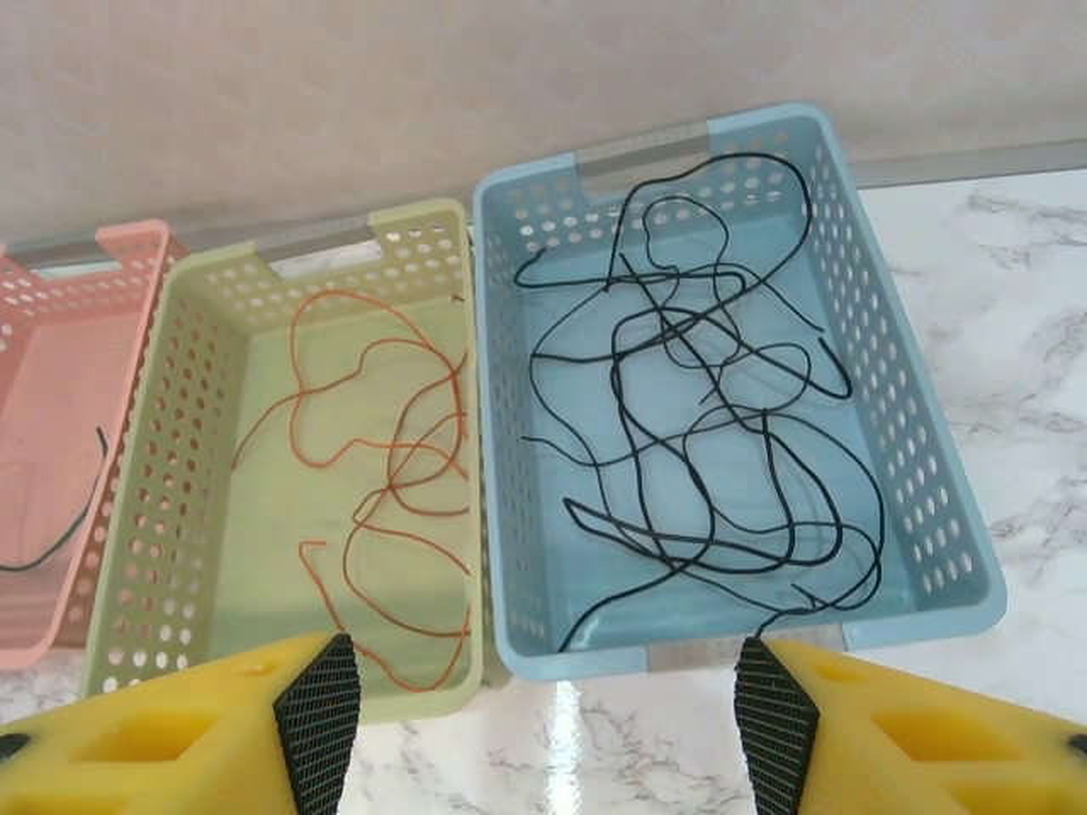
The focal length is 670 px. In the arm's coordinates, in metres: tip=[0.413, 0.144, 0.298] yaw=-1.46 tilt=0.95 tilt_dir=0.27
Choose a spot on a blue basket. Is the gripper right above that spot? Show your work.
Blue basket: at (926, 493)
Going straight down, the gripper lands at: (665, 734)
Error right in the picture ≈ 0.131 m
Error up in the picture ≈ 0.100 m
Picture right, in the arm's axes = (cos(yaw), sin(yaw)) = (cos(-1.46), sin(-1.46)) = (0.111, -0.994)
Picture up, in the arm's axes = (-sin(yaw), cos(yaw)) = (0.994, 0.111)
Move = error right × picture right + error up × picture up = 0.131 × (0.111, -0.994) + 0.100 × (0.994, 0.111) = (0.114, -0.119) m
New position = tip + move = (0.413, 0.144) + (0.114, -0.119) = (0.527, 0.025) m
Length of the move = √(0.114² + (-0.119)²) = 0.165 m
Lined up (within 0.02 m)? 0.165 ≥ 0.02, so no
